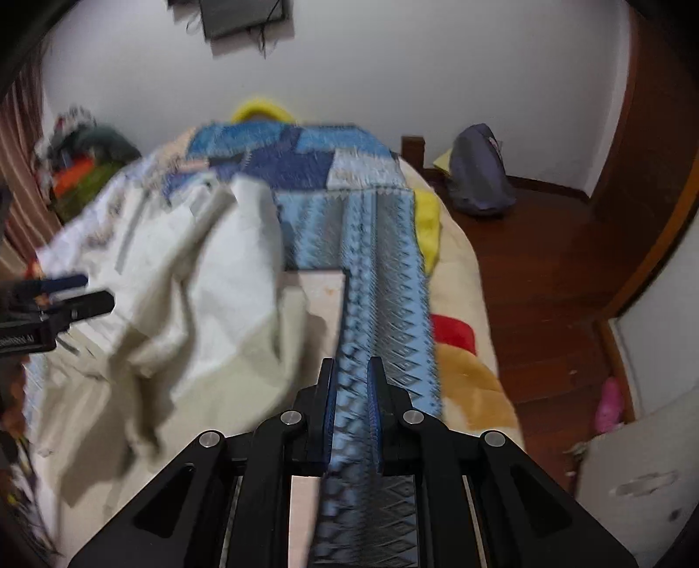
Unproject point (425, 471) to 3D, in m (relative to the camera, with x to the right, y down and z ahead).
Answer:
(0.018, 0.043, 0.054)

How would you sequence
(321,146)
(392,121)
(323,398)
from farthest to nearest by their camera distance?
(392,121) → (321,146) → (323,398)

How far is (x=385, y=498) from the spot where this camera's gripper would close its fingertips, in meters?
0.094

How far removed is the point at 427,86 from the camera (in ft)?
3.223

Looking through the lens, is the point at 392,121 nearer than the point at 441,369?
No

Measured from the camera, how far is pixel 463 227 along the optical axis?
1158 mm

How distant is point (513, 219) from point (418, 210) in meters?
1.191

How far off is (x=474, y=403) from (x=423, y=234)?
0.218 metres

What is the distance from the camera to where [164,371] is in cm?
19.1

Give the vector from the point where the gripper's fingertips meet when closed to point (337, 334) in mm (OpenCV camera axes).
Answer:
(-15, -2, 100)

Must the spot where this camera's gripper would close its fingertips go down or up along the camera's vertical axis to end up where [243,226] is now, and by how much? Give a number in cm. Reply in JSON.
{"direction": "up", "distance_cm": 10.1}

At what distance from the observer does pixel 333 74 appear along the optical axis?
0.957 meters

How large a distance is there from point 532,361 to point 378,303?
0.827 metres

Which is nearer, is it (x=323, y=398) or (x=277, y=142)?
(x=323, y=398)

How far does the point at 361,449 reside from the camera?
0.154 meters

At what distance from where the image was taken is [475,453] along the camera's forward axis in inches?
2.44

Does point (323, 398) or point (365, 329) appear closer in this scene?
point (323, 398)

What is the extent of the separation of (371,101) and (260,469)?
1.432 metres

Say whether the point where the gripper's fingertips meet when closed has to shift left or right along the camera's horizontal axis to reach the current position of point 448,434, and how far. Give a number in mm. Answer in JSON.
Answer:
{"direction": "right", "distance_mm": 26}

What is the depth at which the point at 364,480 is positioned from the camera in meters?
0.140

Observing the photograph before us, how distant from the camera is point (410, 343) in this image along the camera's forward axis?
226mm

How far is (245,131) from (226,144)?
0.196 feet

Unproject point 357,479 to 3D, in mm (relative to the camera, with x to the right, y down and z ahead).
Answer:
(3, 117, 141)

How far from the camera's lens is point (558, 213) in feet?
4.066

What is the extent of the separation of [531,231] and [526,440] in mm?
1021

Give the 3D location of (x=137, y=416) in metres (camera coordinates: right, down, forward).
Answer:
(-0.183, 0.104, 0.155)

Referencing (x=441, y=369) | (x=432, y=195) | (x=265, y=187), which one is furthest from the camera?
(x=432, y=195)
